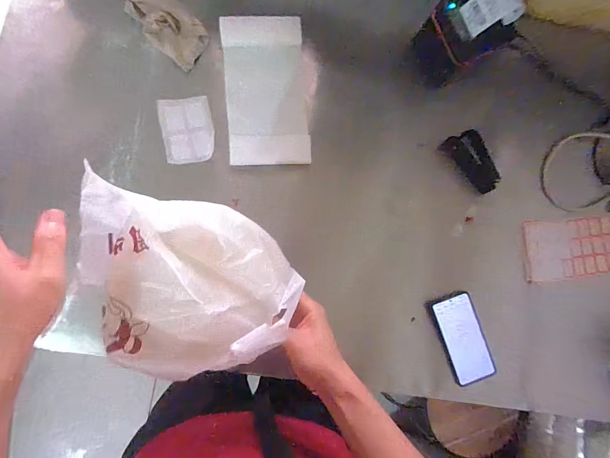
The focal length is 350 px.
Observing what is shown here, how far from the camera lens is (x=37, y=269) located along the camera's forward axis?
266mm

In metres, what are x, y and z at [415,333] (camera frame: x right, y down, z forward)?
(0.208, 0.196, 0.656)

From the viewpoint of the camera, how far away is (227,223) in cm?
36.5

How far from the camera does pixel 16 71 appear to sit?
59.7 centimetres

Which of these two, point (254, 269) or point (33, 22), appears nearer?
point (254, 269)

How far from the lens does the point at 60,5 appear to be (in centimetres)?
62.1

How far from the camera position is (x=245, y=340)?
13.70 inches

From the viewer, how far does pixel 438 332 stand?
0.642m

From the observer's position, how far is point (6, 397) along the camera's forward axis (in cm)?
27.5

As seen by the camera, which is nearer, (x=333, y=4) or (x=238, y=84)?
(x=238, y=84)

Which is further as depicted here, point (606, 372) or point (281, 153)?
point (606, 372)

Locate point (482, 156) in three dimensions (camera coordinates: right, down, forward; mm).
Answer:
(335, -137, 661)

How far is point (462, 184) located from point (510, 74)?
0.322 meters

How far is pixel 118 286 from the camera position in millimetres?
337

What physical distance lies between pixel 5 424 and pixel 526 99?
0.979 metres

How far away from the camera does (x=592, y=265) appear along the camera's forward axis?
67.9cm

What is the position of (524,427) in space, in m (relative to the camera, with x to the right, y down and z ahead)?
(0.588, 0.531, 0.936)

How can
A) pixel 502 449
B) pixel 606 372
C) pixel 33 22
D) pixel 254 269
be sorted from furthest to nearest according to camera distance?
1. pixel 502 449
2. pixel 606 372
3. pixel 33 22
4. pixel 254 269

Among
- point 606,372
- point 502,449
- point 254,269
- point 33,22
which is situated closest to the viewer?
point 254,269

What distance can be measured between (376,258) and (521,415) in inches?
26.99

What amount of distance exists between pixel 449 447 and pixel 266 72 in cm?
111.2

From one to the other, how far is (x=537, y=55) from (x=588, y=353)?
63.7 centimetres

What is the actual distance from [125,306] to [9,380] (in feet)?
0.320
